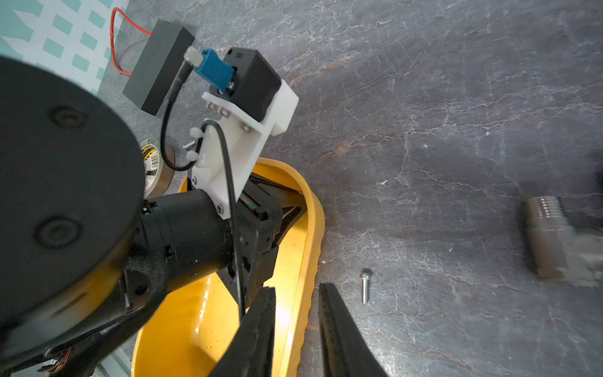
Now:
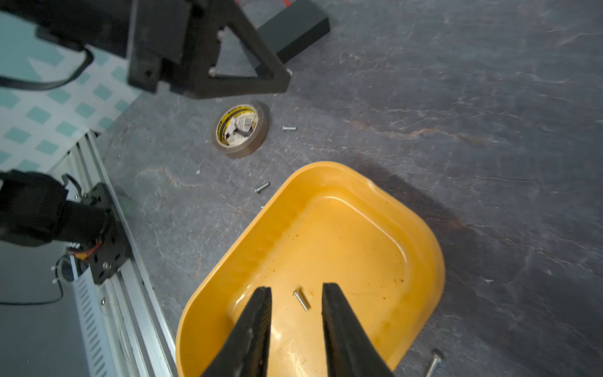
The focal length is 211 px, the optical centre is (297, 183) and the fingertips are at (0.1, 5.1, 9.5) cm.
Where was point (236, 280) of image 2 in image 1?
[185, 320]
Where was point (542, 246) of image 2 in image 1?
[413, 126]
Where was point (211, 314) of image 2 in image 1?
[175, 349]
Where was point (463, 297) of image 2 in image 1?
[369, 210]
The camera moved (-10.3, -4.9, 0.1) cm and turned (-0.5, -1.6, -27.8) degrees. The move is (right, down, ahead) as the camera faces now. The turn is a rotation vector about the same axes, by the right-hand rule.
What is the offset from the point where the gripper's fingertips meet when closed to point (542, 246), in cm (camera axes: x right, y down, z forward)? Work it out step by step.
Match in image 1: (413, 126)
Lens distortion: small
Corrected for the turn = (413, 126) rotated by (0.5, 1.6, 27.8) degrees = (435, 186)
Shift in x = 435 − 542 = -107 px
Pixels from centre = 435 − 297 = 138 px
Depth = (focal length × move right − pixels from centre × move ahead) / shift = (211 × (-10.3) − 138 × 0.1) / (-107) = (-2173.3 − 13.8) / (-107) = -2187.1 / (-107) = 20.4 cm
Right of the camera ≈ 23.8 cm
Down from the camera ≈ 5.8 cm
From the fingertips = (right, down, depth) − fingertips = (23.8, 5.8, 20.4) − (0.1, 5.1, 9.5) = (23.7, 0.7, 10.9) cm
Is that point where the fingertips would close? no
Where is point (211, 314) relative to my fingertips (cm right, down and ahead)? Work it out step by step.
Match in image 1: (175, 349)
Lens distortion: small
Corrected for the turn = (175, 349) rotated by (0.5, 1.6, 27.8) degrees = (122, 270)
Shift in x = 122 − 211 = -89 px
Pixels from centre = 122 − 297 = -175 px
Depth = (focal length × move right − pixels from centre × move ahead) / shift = (211 × (-10.3) − (-175) × 0.1) / (-89) = (-2173.3 − (-17.5)) / (-89) = -2155.8 / (-89) = 24.2 cm
Right of the camera ≈ -9.8 cm
Down from the camera ≈ 14.0 cm
From the fingertips = (right, down, depth) − fingertips = (-9.8, 14.0, 24.2) − (0.1, 5.1, 9.5) = (-9.9, 8.9, 14.7) cm
Is that point where the fingertips would close? no
